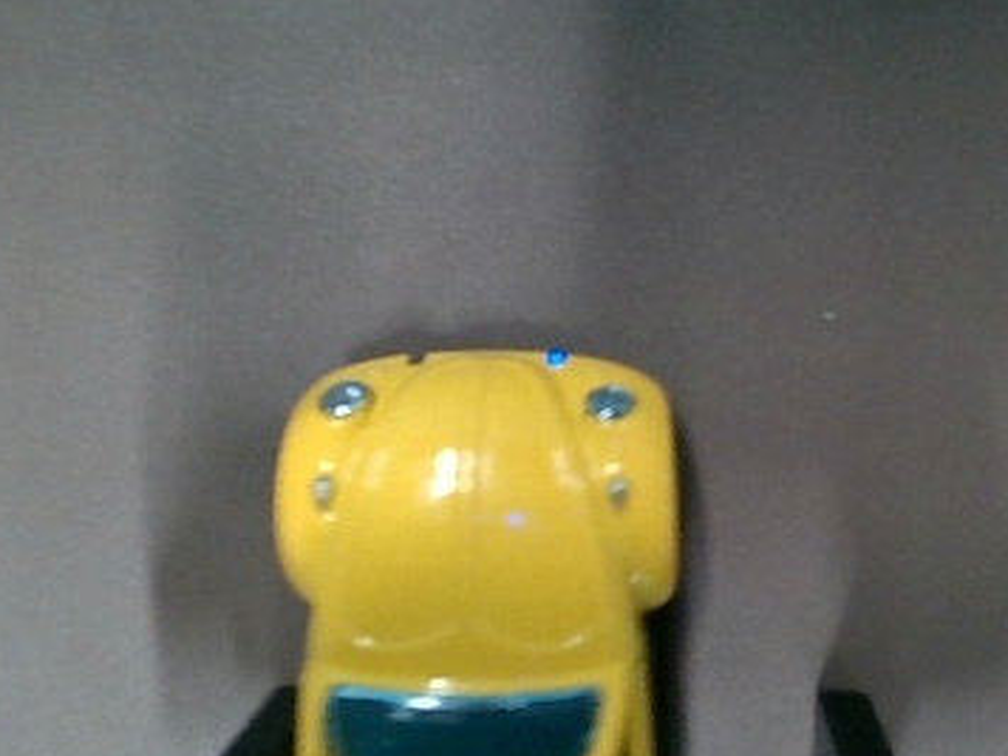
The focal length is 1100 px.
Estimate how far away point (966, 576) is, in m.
0.145
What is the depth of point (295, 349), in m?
0.142
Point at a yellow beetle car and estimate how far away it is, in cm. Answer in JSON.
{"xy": [471, 502], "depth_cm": 12.3}
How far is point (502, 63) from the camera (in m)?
0.137
